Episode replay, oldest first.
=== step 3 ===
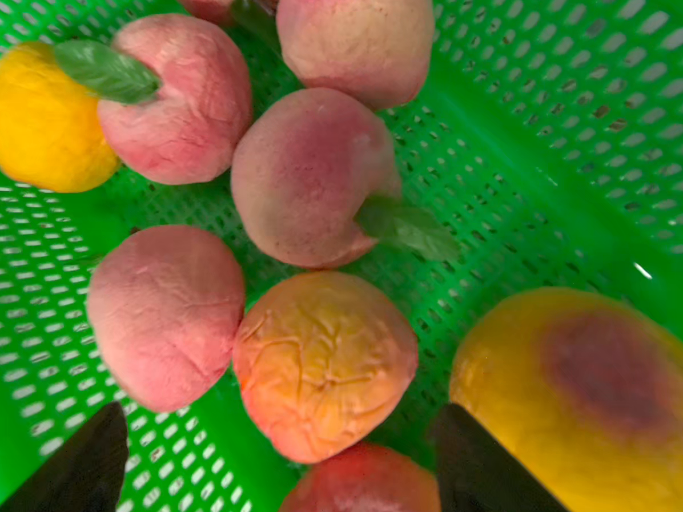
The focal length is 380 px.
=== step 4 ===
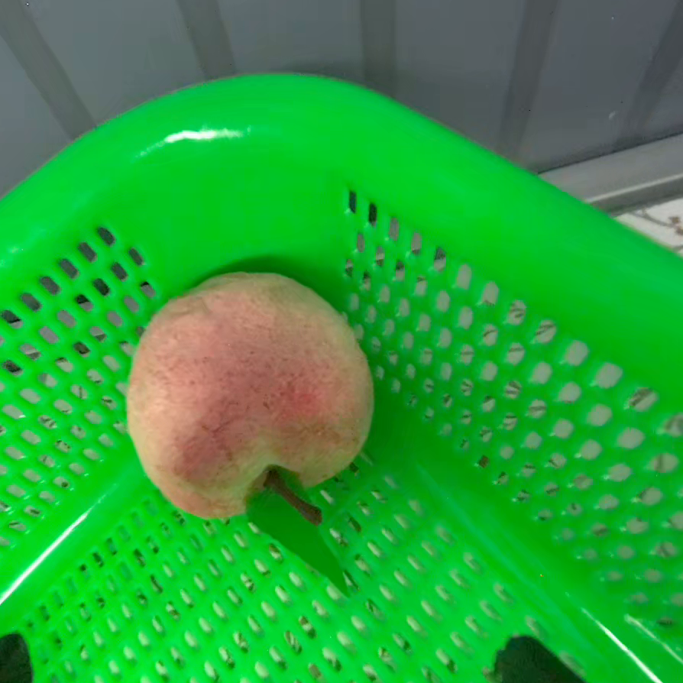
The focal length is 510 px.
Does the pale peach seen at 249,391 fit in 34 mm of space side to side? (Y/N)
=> N
